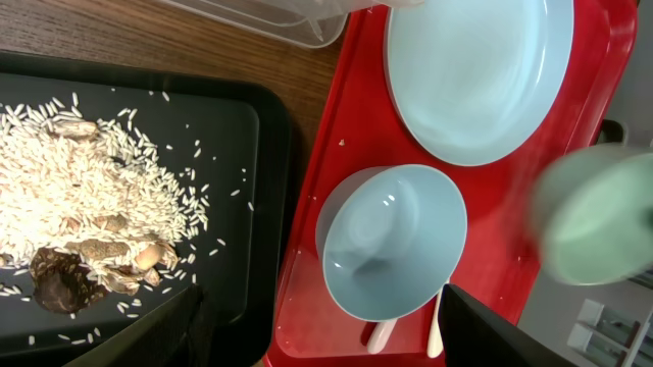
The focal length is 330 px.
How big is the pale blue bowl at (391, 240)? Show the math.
Physical size ≈ 11.5 cm
Edges: (385, 167), (400, 316)
Apparent size = √((400 - 385)² + (316 - 167)²) = 150 px
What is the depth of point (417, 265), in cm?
27.3
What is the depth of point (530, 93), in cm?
29.7
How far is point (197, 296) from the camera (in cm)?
8.4
